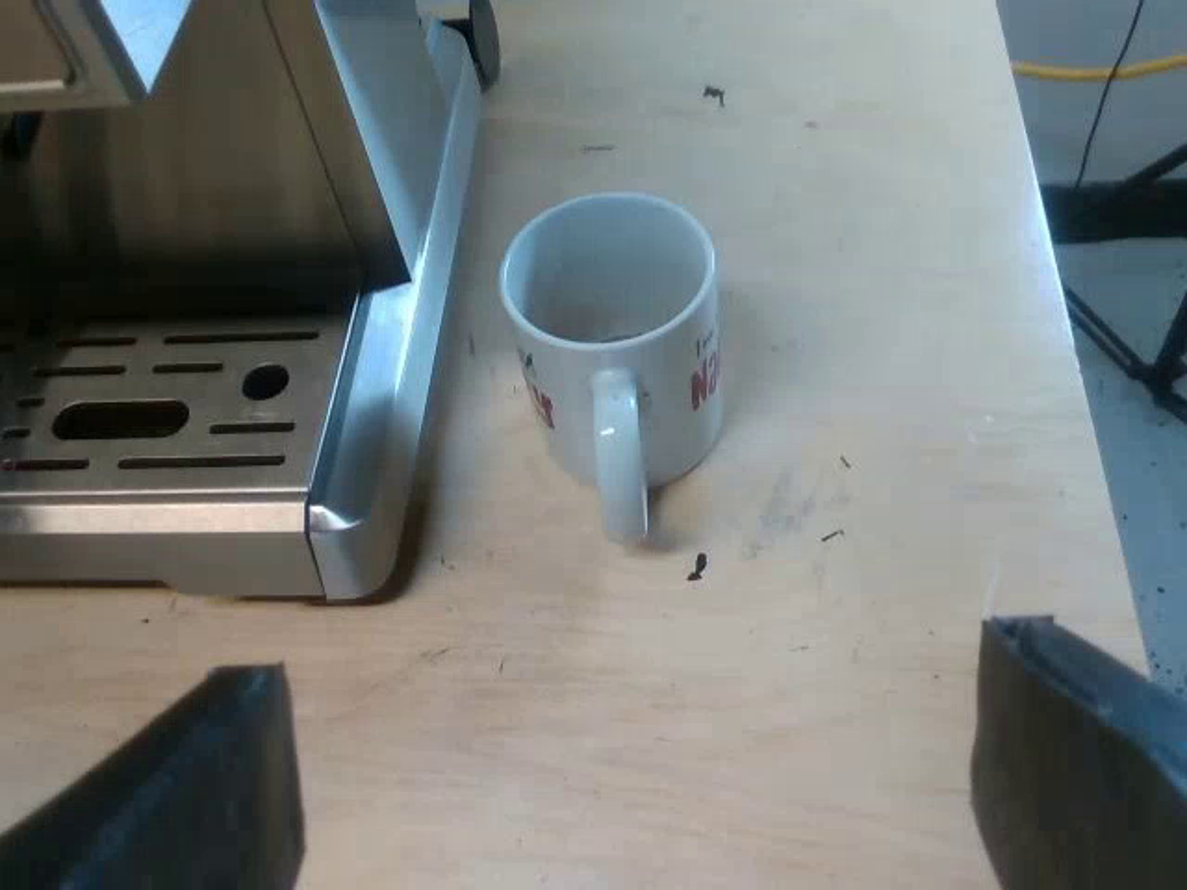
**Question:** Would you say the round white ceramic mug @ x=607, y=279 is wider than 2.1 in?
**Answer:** yes

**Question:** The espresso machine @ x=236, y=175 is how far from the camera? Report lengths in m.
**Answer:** 0.445 m

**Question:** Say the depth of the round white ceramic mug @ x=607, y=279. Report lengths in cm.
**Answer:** 46.7 cm

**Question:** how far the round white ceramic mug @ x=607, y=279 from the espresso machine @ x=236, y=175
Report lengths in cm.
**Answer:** 15.1 cm

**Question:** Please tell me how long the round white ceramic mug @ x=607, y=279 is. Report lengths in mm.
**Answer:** 119 mm

